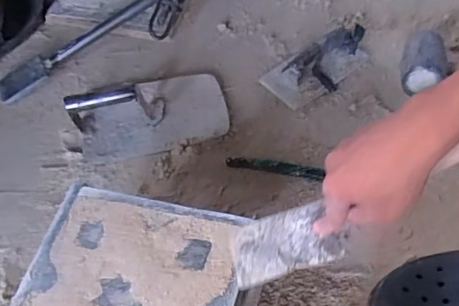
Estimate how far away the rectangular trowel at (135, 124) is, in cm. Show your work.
Edges: (61, 133), (227, 105)
Physical size ≈ 25.5 cm
Size in pixels = √((227 − 61)² + (133 − 105)²) = 168 px
Focal length ≈ 470 px
Depth = focal length × physical size / size in pixels = 470 × 25.5 / 168 = 71.3 cm
